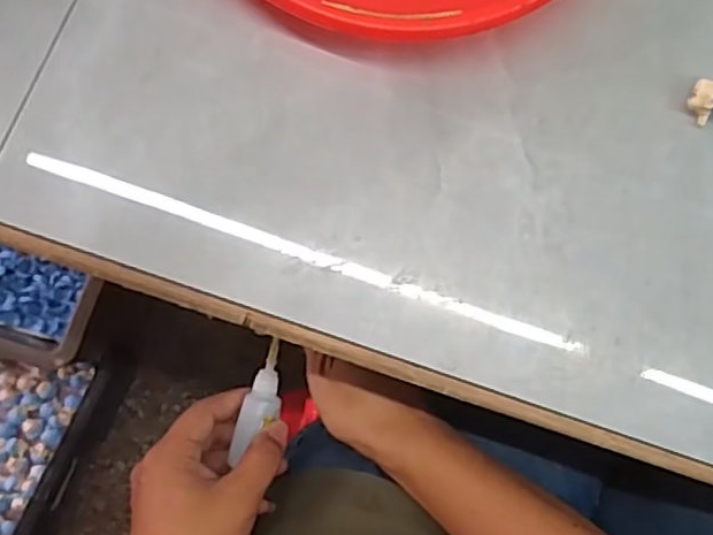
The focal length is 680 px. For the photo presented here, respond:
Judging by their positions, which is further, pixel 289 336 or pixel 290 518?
pixel 290 518

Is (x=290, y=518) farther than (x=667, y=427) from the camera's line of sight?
Yes

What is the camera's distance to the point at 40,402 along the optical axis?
1.07 meters

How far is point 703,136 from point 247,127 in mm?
255

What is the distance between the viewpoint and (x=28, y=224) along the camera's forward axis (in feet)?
1.23

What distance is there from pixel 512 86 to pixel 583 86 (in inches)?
1.63

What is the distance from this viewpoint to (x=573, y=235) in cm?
35.8

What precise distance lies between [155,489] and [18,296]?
62.1 cm

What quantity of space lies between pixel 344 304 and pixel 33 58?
20.5 cm

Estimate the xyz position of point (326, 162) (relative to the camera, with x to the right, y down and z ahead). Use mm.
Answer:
(-14, -57, 372)

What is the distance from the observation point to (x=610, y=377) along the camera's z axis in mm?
348

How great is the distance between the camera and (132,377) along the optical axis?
107.9cm

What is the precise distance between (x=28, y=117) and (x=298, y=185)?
0.458ft

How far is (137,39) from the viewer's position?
1.267 ft

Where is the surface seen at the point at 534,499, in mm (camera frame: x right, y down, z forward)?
(111, 142, 410)

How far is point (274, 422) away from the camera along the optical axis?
1.597 ft

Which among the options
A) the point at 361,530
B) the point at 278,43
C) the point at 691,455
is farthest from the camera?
the point at 361,530

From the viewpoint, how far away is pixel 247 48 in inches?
15.03

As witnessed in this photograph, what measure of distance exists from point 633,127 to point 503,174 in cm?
8.2

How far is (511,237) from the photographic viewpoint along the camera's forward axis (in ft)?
1.19

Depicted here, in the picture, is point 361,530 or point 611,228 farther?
point 361,530

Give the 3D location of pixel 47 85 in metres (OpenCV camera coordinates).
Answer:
(-0.156, -0.095, 0.383)

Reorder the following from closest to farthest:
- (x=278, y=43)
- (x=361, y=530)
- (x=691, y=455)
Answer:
(x=691, y=455) < (x=278, y=43) < (x=361, y=530)
